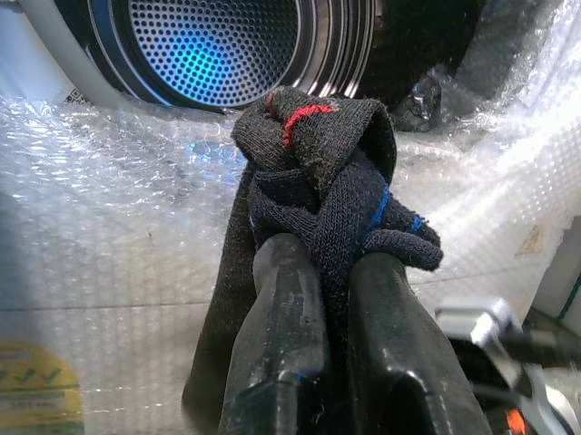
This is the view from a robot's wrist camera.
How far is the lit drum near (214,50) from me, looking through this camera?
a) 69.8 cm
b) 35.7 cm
a)
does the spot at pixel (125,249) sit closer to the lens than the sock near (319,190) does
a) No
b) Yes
a)
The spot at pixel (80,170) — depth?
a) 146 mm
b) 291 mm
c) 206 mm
c)
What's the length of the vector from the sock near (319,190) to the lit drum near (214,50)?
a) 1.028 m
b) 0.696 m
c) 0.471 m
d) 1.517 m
b)
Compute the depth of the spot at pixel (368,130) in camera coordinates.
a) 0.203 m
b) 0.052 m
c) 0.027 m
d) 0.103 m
d)
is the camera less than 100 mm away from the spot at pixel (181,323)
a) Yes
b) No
b)
